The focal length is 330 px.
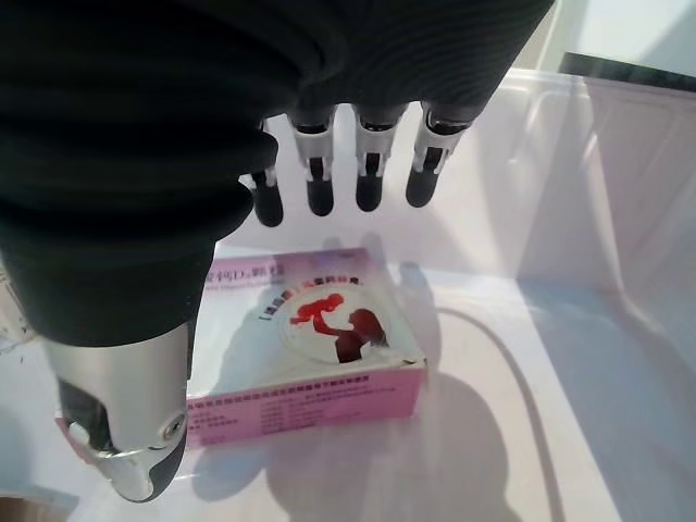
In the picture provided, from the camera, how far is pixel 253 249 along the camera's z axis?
224mm

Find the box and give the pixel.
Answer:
(315, 349)

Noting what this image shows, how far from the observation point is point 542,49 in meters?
0.19

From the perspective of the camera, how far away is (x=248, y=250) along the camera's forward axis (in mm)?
221
